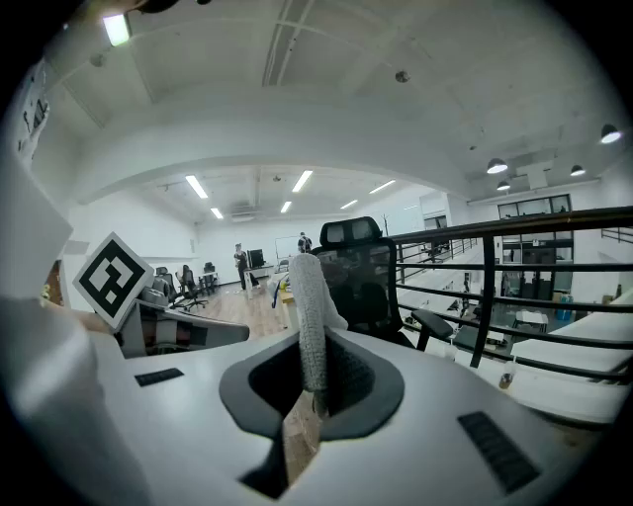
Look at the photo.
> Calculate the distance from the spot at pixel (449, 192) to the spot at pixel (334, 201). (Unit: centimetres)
Straight line: 381.8 centimetres.
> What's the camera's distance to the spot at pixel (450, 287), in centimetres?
265.8 centimetres.
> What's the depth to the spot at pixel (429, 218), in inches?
Maybe 165.7 inches.
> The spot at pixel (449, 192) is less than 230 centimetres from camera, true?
nope
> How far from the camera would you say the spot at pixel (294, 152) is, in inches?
61.9 inches, roughly.
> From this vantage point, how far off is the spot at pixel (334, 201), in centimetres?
518.3 centimetres.
